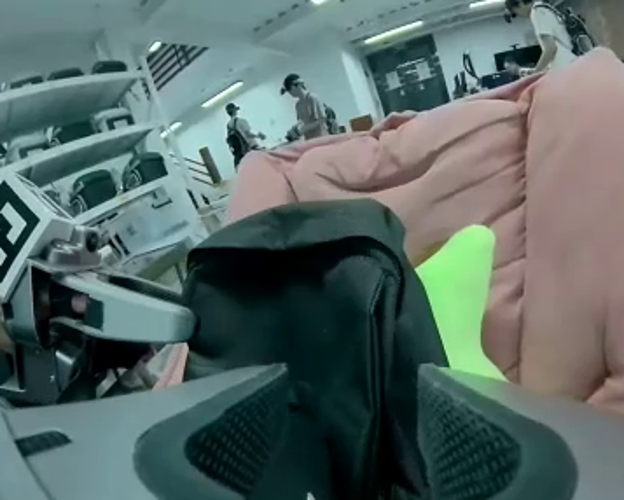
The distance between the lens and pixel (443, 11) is 3.58 metres.
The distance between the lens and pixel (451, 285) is 0.24 metres.
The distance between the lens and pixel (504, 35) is 3.74 metres.
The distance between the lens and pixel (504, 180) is 0.26 metres.
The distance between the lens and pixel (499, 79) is 1.55 metres.
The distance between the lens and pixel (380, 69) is 4.75 metres.
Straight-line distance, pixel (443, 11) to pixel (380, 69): 1.75 metres.
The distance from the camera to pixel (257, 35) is 3.48 metres.
